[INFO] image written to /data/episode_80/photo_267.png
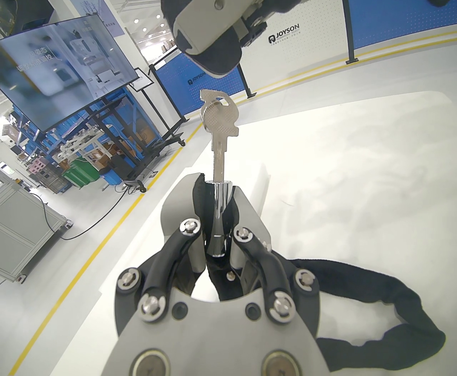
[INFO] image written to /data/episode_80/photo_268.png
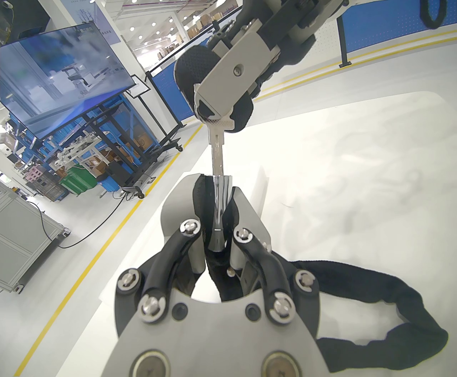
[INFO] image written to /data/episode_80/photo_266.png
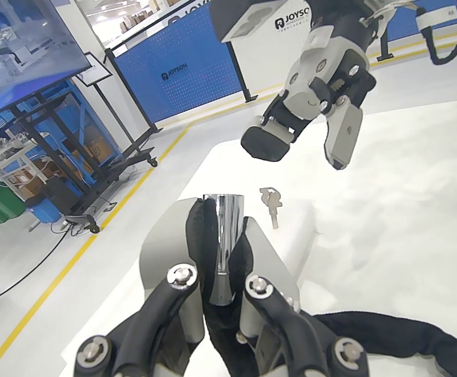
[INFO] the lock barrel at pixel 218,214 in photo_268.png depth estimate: 0.12 meters
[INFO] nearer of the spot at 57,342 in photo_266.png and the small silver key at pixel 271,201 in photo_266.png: the small silver key at pixel 271,201 in photo_266.png
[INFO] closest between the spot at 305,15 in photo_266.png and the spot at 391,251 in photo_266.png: the spot at 391,251 in photo_266.png
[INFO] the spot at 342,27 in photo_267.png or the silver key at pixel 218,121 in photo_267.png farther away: the spot at 342,27 in photo_267.png
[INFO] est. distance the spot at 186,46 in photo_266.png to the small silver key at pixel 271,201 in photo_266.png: 3.09 meters
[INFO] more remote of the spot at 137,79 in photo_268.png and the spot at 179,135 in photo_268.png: the spot at 179,135 in photo_268.png
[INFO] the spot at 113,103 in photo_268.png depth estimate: 2.34 meters
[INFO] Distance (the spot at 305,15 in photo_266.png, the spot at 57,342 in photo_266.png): 3.16 meters
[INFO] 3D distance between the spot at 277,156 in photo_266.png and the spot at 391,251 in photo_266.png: 0.17 meters
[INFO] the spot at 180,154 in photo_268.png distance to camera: 2.49 meters
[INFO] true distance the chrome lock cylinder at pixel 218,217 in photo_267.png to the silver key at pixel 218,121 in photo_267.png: 0.07 meters
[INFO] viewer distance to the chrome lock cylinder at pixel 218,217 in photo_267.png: 0.12 meters
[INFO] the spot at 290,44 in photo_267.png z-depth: 2.09 meters
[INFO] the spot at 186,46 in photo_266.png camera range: 2.92 meters
